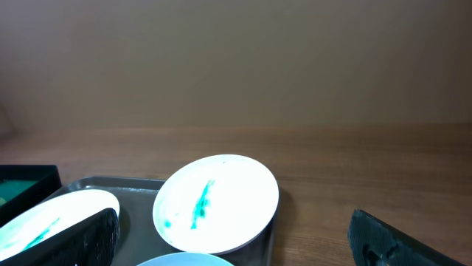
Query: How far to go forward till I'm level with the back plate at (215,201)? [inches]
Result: 8.6 in.
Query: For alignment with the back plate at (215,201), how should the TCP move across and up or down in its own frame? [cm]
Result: Left by 2.9 cm / down by 17.7 cm.
